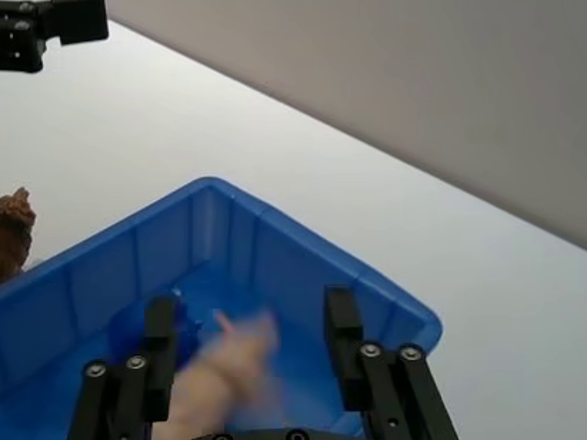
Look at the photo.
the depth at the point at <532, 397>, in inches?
14.4 inches.

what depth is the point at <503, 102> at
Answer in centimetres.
47.5 centimetres.

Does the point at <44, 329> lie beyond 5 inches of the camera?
Yes.

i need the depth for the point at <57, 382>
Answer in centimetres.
31.9 centimetres.

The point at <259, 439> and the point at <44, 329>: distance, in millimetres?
238 millimetres.

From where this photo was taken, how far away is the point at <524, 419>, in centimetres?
35.5 centimetres.

